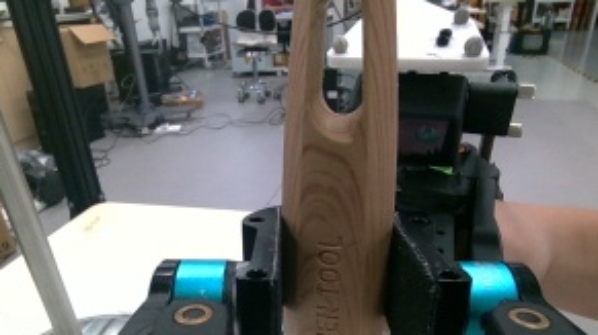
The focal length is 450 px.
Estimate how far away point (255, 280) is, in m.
0.078
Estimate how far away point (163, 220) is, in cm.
62.1
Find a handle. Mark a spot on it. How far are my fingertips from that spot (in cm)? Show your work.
Where the fingertips would meet: pixel (328, 253), depth ≈ 11.4 cm
Handle: pixel (338, 233), depth ≈ 9.1 cm
Ahead = object depth − fingertip depth = 9.1 − 11.4 = -2.3 cm
Right of the fingertips ≈ 0.0 cm
Down from the fingertips ≈ -0.6 cm
Total distance = √(ahead² + right² + down²) = √((-2.3)² + 0.0² + (-0.6)²) = 2.4 cm
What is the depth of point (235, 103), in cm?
396.7
